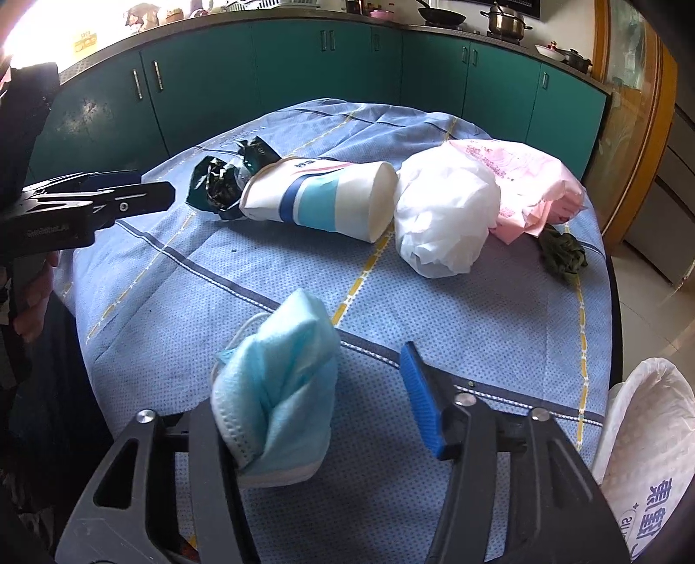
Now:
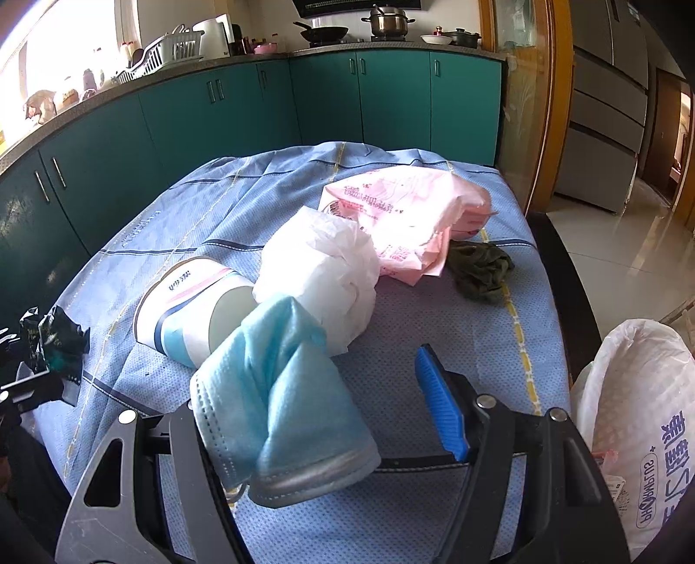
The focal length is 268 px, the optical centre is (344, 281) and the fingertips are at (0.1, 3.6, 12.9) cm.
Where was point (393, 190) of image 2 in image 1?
[509, 160]
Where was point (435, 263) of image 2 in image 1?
[535, 226]
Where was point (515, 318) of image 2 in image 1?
[581, 304]
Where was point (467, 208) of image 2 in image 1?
[567, 193]
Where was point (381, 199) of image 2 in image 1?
[497, 165]
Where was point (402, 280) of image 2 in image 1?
[499, 237]
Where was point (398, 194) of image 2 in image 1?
[513, 165]
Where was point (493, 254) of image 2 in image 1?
[575, 244]
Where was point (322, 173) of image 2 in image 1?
[435, 136]
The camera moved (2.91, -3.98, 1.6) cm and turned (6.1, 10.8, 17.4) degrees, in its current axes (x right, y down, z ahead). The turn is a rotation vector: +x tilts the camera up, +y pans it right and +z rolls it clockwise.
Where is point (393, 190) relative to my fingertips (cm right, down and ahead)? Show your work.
Same point in image 1: (509, 160)
Lens distortion: too large to triangulate
Estimated depth ≈ 17.1 cm
Right of the camera ≈ 3.3 cm
Down from the camera ≈ -6.2 cm
From the fingertips = (right, down, depth) - fingertips = (3.3, -6.2, 17.1) - (0.1, 3.6, 12.9) = (3.2, -9.8, 4.2) cm
Between the fingers? no
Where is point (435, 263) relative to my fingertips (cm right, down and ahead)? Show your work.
Same point in image 1: (535, 226)
Lens distortion: too large to triangulate
Estimated depth ≈ 14.4 cm
Right of the camera ≈ 5.1 cm
Down from the camera ≈ -1.0 cm
From the fingertips = (right, down, depth) - fingertips = (5.1, -1.0, 14.4) - (0.1, 3.6, 12.9) = (5.0, -4.6, 1.5) cm
Between the fingers? no
